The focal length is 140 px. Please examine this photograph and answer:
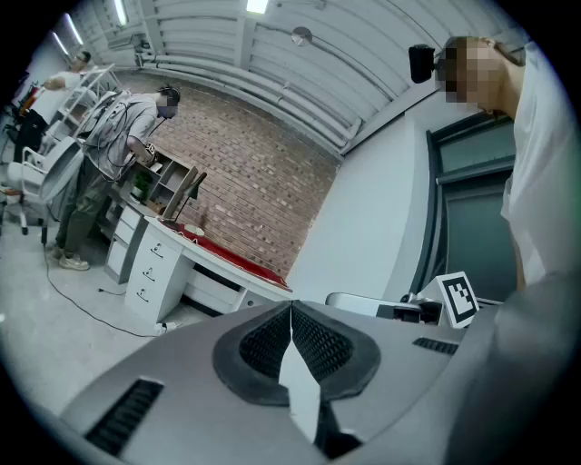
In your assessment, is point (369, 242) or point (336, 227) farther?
point (336, 227)

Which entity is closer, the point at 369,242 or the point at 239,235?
the point at 369,242

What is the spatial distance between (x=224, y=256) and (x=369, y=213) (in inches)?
43.23

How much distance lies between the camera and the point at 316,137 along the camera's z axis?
1.681 m

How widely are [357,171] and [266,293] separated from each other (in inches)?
58.90

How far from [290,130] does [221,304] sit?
2.293 metres

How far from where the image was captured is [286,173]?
5.167 ft

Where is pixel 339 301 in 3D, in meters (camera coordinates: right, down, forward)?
(0.060, 0.082, 0.149)

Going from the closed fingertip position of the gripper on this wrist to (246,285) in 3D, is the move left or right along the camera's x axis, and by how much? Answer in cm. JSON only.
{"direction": "left", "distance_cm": 30.5}

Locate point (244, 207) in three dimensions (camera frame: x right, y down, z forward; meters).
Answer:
(-0.486, -0.283, 1.430)

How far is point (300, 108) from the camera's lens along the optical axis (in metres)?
1.321

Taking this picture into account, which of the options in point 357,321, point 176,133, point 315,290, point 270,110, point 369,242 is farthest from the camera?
point 270,110

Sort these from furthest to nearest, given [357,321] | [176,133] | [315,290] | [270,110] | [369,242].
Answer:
[270,110] > [176,133] > [315,290] > [369,242] > [357,321]

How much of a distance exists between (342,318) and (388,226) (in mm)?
839

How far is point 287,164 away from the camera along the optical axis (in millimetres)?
1579

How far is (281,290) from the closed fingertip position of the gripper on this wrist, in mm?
904

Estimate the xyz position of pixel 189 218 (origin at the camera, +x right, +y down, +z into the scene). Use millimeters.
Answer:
(-1053, -160, 1253)

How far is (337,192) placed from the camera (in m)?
1.524

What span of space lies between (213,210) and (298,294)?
3.924 feet

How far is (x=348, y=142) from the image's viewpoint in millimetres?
1483

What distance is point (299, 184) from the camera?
63.67 inches

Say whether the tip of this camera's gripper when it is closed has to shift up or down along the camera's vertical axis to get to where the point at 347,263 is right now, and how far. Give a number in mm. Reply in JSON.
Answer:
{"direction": "down", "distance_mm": 150}

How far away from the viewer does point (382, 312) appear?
0.402 feet

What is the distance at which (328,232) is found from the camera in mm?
1278

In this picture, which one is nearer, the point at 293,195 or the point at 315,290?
the point at 315,290

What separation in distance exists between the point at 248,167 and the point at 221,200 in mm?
477

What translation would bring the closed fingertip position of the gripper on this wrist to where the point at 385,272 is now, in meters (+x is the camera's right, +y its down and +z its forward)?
(0.471, 0.144, 0.484)
